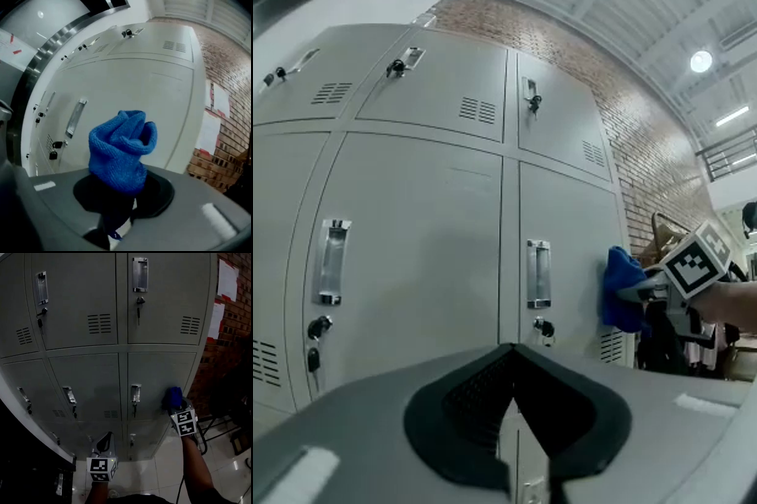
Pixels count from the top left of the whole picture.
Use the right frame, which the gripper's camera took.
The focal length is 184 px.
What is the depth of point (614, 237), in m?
0.38
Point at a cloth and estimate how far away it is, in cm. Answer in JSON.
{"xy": [615, 273], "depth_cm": 31.2}
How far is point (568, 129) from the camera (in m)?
0.39
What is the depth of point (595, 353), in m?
0.31
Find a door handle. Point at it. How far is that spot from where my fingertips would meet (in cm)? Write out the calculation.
Where the fingertips would meet: pixel (527, 342), depth ~ 11.0 cm
Door handle: pixel (539, 274), depth ~ 28.7 cm
Ahead = object depth - fingertip depth = 28.7 - 11.0 = 17.7 cm
Right of the fingertips ~ 3.0 cm
Down from the fingertips ~ -2.6 cm
Straight-line distance = sqrt(ahead**2 + right**2 + down**2) = sqrt(17.7**2 + 3.0**2 + (-2.6)**2) = 18.1 cm
